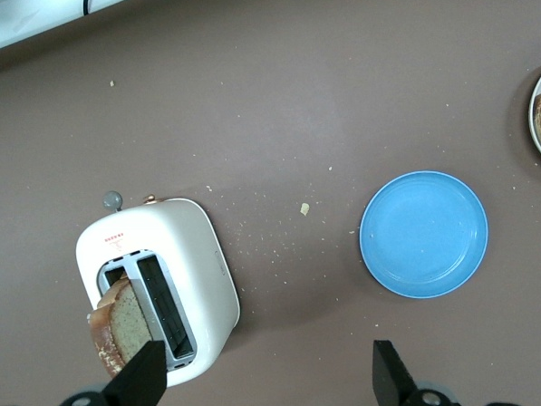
(1) If the next step is grabbing the toaster @ (159, 242), which way, right or left in the camera image, should the gripper head?
Solution: left
(2) For the blue plate @ (423, 225) to come early in a sideways sweep across the picture, which side should the sweep start on, left or right?
Solution: right
(3) Tapping the toaster @ (159, 242) on its right edge sends it which way, away from the centre or toward the centre of the image?
Solution: away from the centre
